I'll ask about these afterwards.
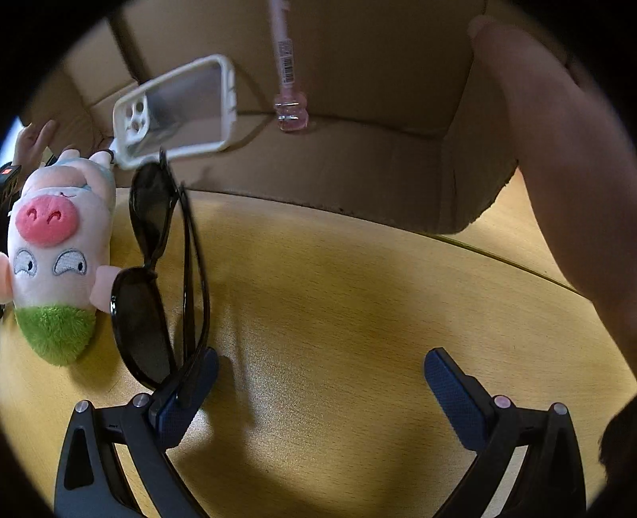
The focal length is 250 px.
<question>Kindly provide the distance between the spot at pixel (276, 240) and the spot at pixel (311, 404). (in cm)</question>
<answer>9.9cm</answer>
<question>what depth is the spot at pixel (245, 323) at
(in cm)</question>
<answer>11.8cm</answer>
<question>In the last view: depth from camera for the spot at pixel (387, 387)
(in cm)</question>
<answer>9.9cm</answer>
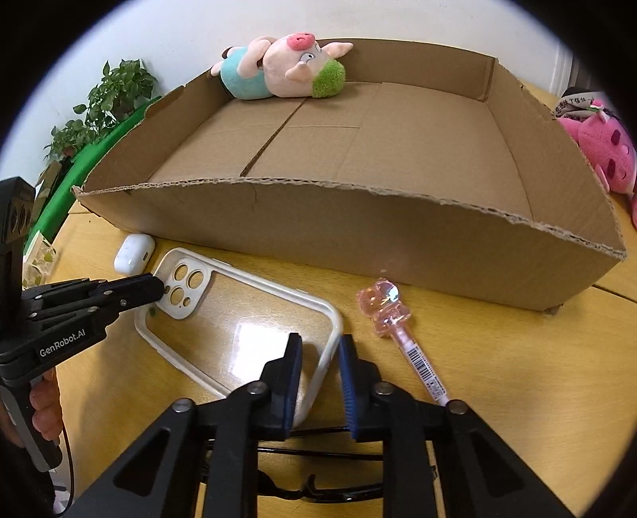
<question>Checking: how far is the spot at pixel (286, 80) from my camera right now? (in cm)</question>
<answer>23.1cm</answer>
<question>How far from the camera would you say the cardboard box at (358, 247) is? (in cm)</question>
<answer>10.8cm</answer>
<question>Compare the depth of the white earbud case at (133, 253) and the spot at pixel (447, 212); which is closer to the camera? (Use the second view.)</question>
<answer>The spot at pixel (447, 212)</answer>
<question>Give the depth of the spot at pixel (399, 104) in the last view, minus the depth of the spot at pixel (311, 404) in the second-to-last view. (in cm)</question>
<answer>13.9cm</answer>
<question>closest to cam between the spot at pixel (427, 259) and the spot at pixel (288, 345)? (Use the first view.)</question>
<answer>The spot at pixel (288, 345)</answer>
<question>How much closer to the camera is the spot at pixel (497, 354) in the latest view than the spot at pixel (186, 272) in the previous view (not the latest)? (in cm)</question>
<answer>2.9cm</answer>
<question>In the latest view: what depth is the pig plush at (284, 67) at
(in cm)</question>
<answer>21.3cm</answer>
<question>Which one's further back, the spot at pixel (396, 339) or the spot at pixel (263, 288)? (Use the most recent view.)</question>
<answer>The spot at pixel (263, 288)</answer>
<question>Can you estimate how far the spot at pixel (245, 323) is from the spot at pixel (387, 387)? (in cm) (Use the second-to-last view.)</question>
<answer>7.6cm</answer>
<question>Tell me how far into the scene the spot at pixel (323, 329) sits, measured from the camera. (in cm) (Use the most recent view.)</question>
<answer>13.3cm</answer>
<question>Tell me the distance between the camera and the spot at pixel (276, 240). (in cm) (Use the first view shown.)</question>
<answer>15.1cm</answer>
